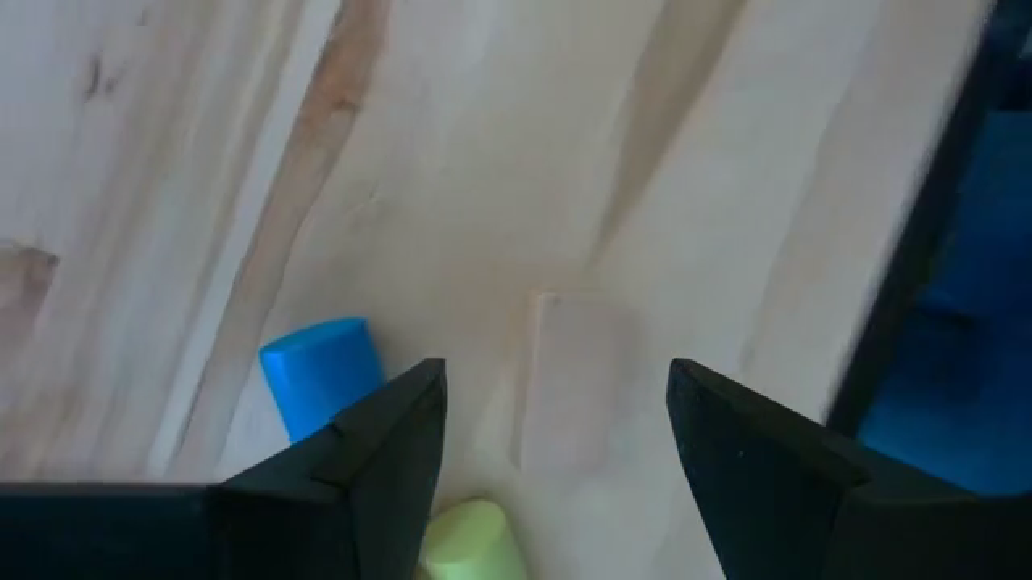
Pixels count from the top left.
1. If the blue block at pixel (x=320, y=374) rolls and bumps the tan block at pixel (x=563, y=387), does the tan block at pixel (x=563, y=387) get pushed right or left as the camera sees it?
right
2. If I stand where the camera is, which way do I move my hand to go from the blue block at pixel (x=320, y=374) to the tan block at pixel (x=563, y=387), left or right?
right
